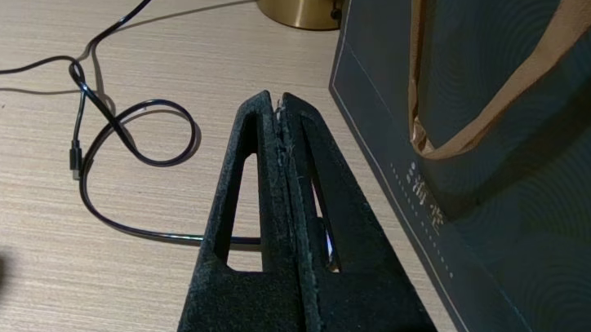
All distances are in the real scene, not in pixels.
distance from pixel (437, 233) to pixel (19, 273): 26.7 centimeters.
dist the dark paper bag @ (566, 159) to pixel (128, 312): 24.5 centimeters.
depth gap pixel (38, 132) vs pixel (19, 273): 8.3 centimeters.
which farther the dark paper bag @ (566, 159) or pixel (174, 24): Pixel (174, 24).
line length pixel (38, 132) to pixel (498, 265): 34.2 centimeters.
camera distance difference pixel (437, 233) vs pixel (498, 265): 5.7 centimeters.
